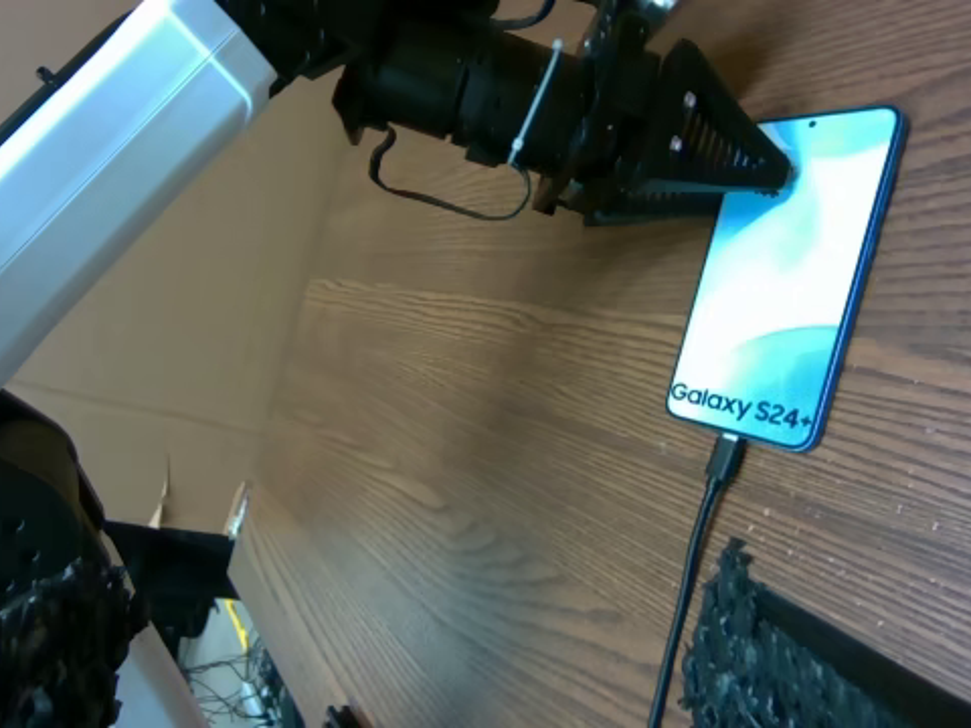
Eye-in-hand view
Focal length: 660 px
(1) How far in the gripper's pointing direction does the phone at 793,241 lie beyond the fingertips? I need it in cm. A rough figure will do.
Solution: 24 centimetres
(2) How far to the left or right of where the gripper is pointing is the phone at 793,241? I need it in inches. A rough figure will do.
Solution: 7 inches to the right
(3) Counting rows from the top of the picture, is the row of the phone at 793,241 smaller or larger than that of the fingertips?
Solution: smaller
